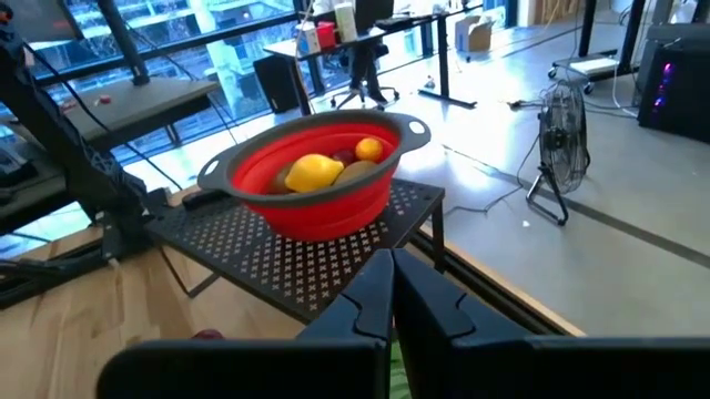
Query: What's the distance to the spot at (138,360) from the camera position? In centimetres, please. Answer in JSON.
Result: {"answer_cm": 3.4}
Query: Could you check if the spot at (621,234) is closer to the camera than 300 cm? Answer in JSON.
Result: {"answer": true}
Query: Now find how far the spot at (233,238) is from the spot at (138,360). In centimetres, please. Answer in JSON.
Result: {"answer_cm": 39.4}
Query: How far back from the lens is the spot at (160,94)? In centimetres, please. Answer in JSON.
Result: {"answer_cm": 104.7}
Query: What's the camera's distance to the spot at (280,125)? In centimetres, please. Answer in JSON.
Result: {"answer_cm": 45.0}
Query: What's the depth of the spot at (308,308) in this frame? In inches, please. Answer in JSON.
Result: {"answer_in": 11.9}
